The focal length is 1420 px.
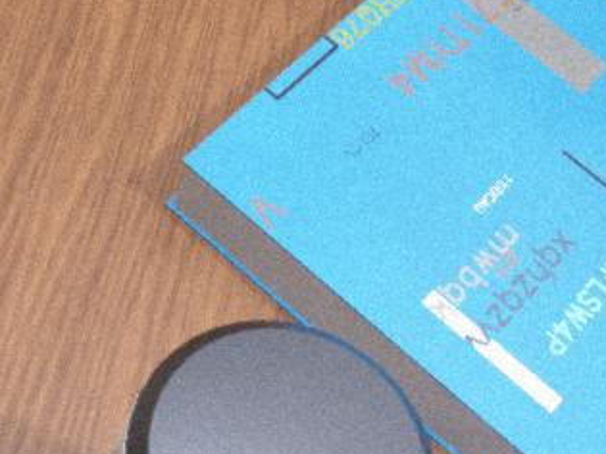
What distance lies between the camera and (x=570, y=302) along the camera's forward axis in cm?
44.6

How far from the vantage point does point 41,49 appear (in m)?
0.47

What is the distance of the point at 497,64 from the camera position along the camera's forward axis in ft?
1.60

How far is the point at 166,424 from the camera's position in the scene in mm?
283

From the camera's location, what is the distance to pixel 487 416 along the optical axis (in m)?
0.42

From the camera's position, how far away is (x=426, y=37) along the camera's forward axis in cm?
48.4

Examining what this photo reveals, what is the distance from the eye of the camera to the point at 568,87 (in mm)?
491

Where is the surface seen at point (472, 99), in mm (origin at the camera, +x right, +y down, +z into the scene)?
(55, -42, 476)

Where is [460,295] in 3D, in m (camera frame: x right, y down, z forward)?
(0.047, 0.021, 0.436)

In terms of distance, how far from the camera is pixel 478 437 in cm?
42.6

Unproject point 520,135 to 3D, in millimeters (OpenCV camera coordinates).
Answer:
(70, -30, 474)

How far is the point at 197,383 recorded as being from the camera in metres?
0.29
